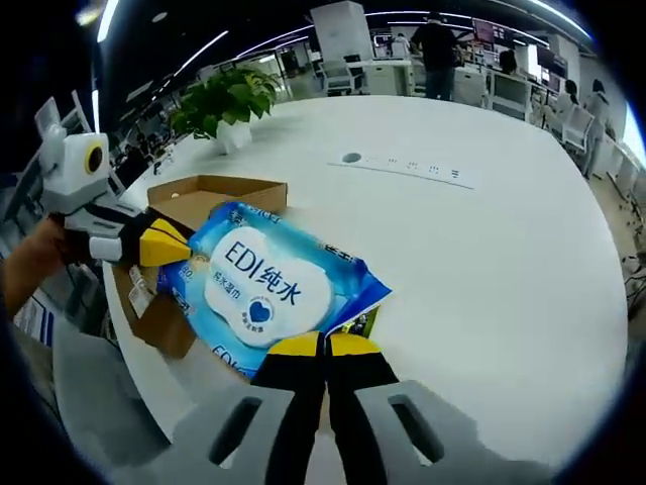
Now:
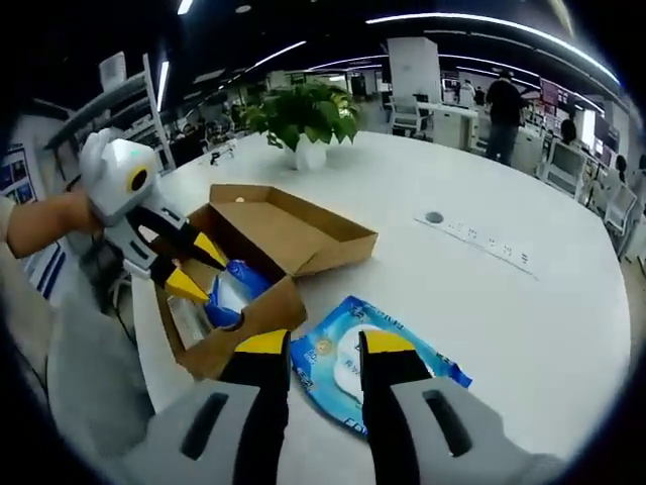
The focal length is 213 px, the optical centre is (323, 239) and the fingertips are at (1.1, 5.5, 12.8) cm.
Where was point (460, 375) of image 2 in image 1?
[369, 277]
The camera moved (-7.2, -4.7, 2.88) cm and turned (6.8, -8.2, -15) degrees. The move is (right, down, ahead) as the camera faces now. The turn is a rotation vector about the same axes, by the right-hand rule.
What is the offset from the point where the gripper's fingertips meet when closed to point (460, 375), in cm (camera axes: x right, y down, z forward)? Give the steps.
Same point in image 1: (369, 277)
Lens distortion: too large to triangulate
Depth ≈ 14.3 cm
Right of the camera ≈ 13.3 cm
Down from the camera ≈ 13.3 cm
Offset = (right, down, depth) − fingertips = (13.3, 13.3, 14.3) − (1.1, 5.5, 12.8) = (12.2, 7.8, 1.5) cm
If I closed now, would that point be between the fingertips? no
